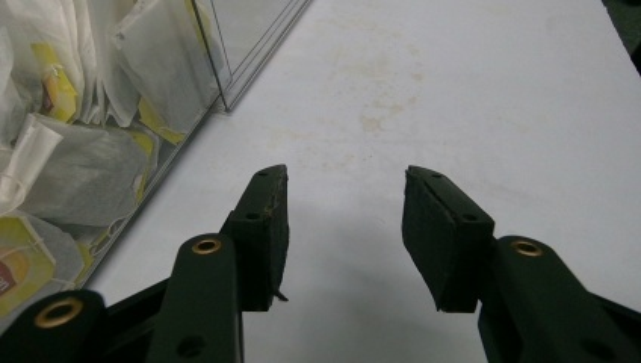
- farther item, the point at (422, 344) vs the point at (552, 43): point at (552, 43)
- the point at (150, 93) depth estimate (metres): 0.135
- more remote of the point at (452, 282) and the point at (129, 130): point at (129, 130)
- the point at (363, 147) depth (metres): 0.165
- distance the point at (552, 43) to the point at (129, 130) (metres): 0.255
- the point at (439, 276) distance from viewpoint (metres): 0.080
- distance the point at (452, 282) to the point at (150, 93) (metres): 0.131
